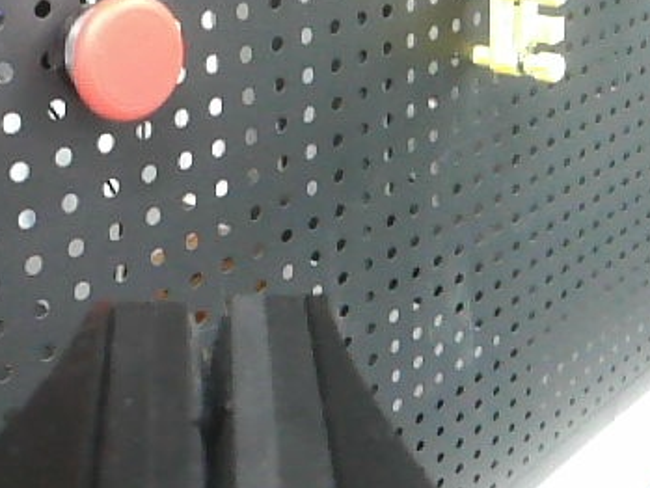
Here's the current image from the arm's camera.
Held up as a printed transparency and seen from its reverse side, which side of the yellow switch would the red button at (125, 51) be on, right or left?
right
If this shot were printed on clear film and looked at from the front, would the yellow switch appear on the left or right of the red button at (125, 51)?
right
